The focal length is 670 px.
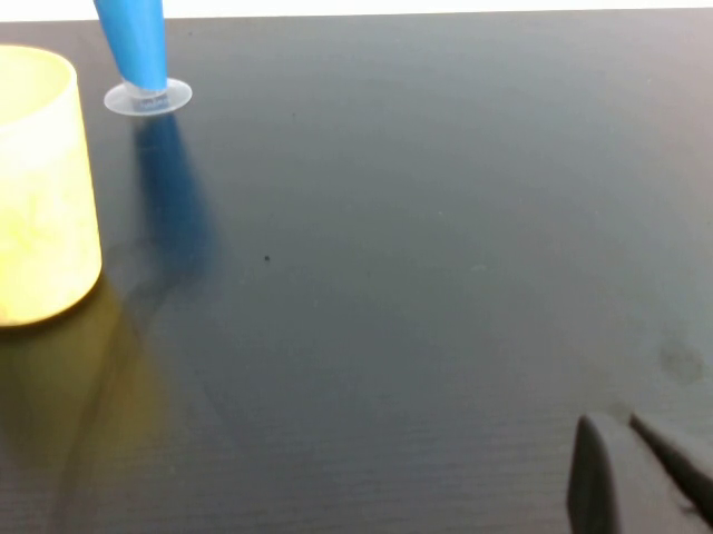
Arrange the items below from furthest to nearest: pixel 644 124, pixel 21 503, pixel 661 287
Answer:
pixel 644 124 → pixel 661 287 → pixel 21 503

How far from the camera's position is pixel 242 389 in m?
0.26

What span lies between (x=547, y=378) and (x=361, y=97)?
0.844ft

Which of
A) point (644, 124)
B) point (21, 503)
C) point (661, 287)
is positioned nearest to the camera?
point (21, 503)

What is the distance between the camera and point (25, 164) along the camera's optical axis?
23.8 cm

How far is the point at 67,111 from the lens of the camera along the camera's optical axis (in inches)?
9.74

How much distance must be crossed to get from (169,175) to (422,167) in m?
0.14

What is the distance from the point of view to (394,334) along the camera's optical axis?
0.29 meters

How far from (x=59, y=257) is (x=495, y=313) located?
0.18 metres

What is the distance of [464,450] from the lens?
0.24 metres

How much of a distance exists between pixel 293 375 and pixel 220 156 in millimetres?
177

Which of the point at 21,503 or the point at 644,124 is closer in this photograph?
the point at 21,503

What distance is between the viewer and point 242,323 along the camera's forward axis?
290 millimetres

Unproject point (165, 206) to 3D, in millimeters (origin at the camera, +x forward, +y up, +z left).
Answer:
(355, 36, 96)

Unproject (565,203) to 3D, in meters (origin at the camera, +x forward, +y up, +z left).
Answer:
(0.363, 0.039, -0.117)

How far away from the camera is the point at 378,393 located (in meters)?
0.26

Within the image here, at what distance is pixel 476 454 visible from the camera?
241 millimetres

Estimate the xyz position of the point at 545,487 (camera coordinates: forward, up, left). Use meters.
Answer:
(0.230, -0.073, -0.067)

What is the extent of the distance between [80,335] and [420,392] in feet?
0.47

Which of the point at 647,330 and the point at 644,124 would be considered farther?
the point at 644,124

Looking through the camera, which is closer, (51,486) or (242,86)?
(51,486)

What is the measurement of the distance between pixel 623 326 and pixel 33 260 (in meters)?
0.24

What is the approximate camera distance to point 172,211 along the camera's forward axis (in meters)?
0.35
